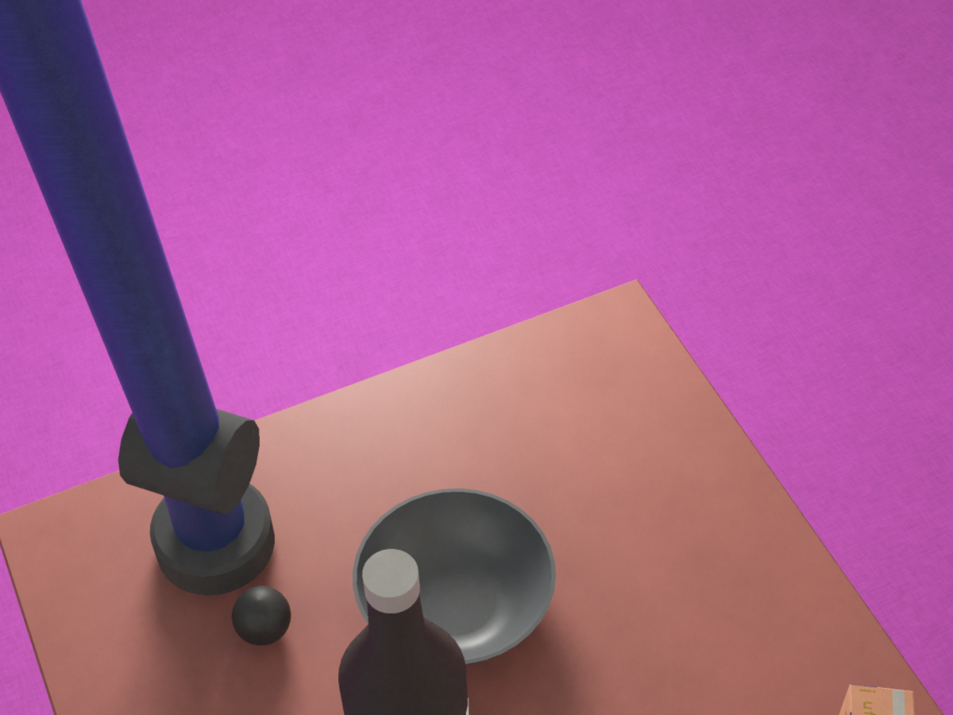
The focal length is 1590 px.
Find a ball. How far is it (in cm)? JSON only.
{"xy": [261, 616], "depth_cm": 113.3}
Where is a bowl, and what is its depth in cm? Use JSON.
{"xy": [468, 566], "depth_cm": 119.6}
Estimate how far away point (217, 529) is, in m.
1.155
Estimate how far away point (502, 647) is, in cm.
112.7
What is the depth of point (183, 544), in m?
1.177
